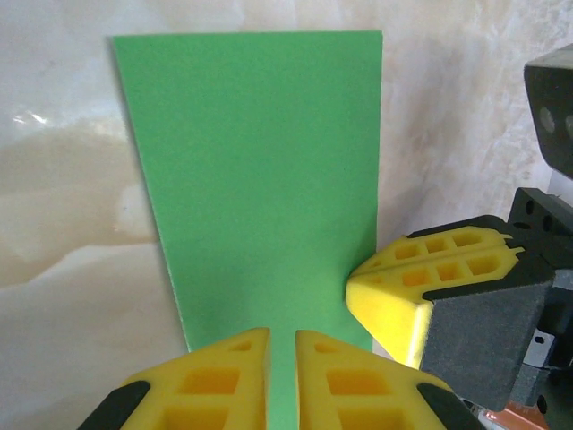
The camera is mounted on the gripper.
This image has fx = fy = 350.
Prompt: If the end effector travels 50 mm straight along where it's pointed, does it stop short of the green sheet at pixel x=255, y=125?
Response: no

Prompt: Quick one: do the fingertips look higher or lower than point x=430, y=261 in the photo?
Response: lower

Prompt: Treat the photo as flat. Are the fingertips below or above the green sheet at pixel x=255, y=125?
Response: below

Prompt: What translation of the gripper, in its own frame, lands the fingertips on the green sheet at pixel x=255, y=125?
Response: 8 mm left, then 52 mm up, then 28 mm forward

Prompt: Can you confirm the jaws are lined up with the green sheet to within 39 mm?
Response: no

